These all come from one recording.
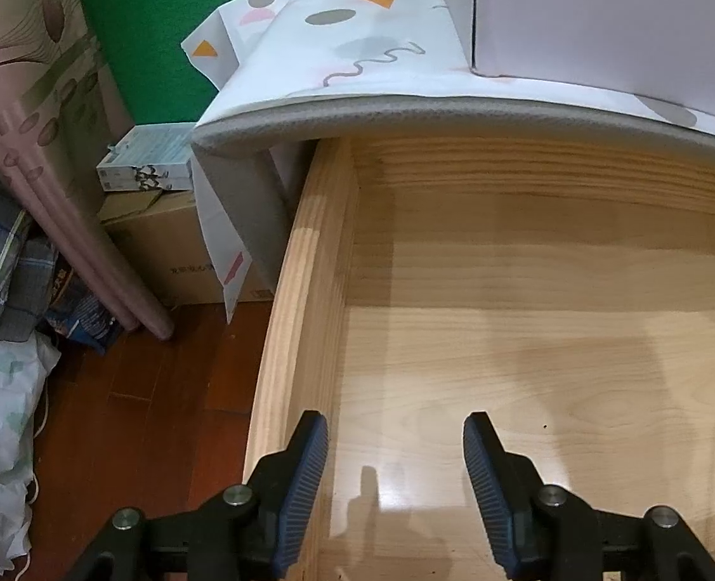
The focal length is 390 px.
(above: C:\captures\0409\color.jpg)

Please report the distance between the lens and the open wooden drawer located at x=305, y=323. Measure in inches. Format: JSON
{"result_in": 6.8}
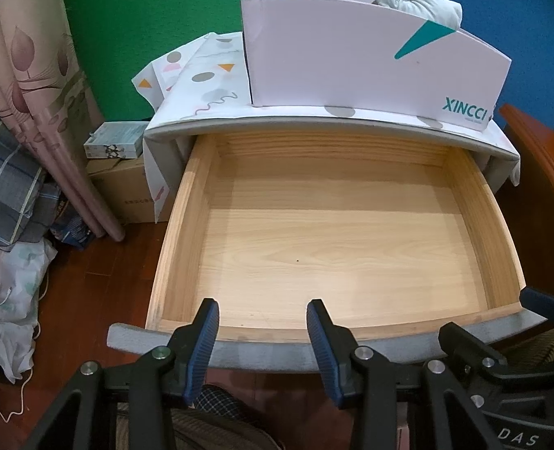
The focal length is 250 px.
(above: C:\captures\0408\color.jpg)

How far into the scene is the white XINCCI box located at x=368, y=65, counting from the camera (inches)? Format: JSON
{"result_in": 7.6}
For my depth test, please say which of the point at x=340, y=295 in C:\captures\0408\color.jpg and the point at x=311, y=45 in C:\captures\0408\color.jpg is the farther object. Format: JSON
{"result": "point at x=340, y=295 in C:\\captures\\0408\\color.jpg"}
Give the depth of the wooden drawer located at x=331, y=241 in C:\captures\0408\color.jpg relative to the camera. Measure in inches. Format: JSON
{"result_in": 12.5}
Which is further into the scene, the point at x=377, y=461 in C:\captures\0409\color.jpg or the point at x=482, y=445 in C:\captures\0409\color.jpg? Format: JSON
{"result": "point at x=377, y=461 in C:\\captures\\0409\\color.jpg"}
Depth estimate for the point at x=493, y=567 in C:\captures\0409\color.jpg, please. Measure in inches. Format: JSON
{"result_in": 6.1}
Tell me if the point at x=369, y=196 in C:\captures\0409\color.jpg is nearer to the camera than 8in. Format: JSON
{"result": false}
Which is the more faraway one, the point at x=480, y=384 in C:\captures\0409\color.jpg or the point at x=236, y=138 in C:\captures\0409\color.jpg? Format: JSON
{"result": "point at x=480, y=384 in C:\\captures\\0409\\color.jpg"}
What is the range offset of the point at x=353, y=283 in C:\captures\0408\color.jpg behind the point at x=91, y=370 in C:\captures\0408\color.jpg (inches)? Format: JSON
{"result_in": 9.1}
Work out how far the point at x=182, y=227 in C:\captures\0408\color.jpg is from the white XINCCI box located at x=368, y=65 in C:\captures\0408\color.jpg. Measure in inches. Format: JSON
{"result_in": 9.8}
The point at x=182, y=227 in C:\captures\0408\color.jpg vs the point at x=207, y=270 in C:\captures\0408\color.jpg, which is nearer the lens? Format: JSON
{"result": "point at x=182, y=227 in C:\\captures\\0408\\color.jpg"}
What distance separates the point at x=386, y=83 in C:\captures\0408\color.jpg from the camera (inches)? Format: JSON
{"result_in": 8.1}
